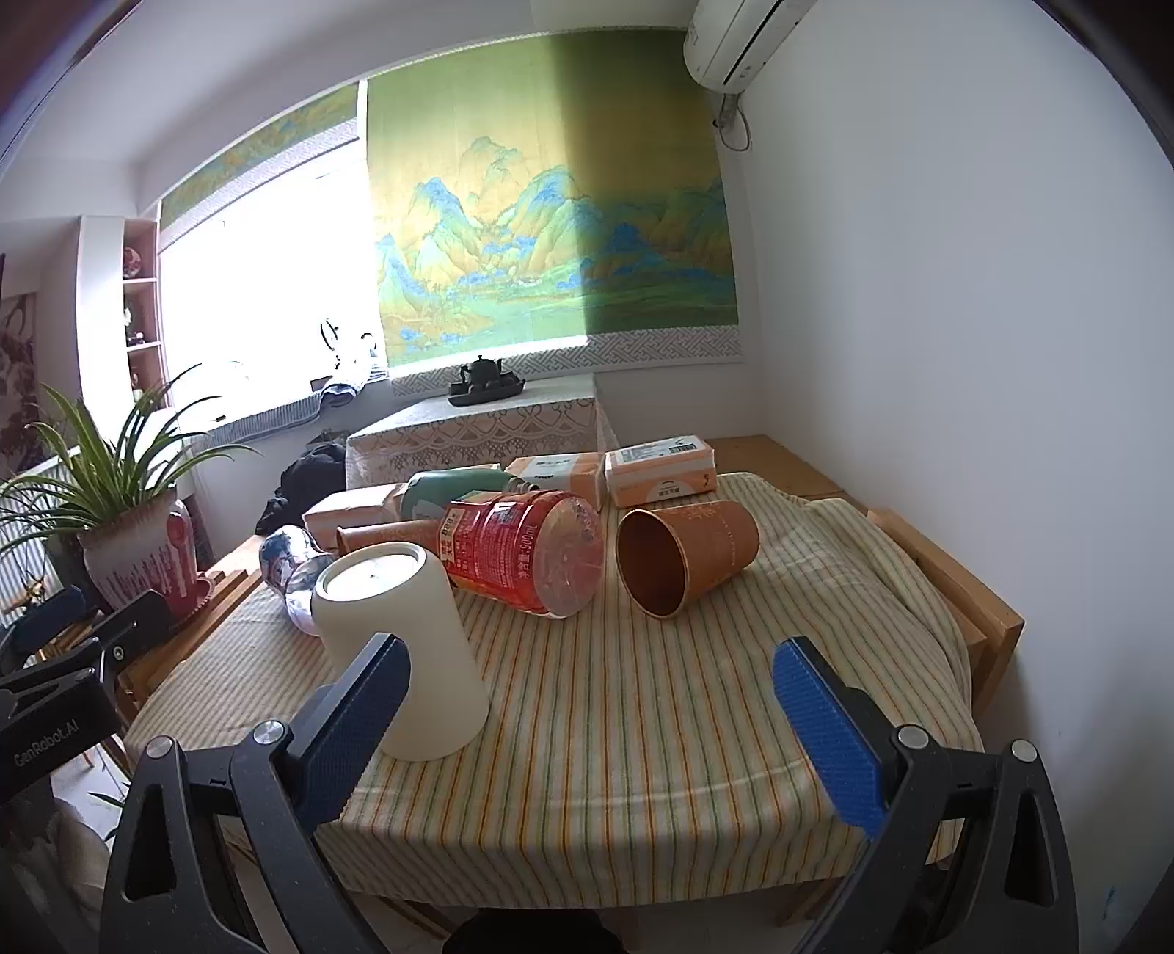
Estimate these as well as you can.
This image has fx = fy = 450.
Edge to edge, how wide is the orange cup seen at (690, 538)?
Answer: Roughly 6 cm.
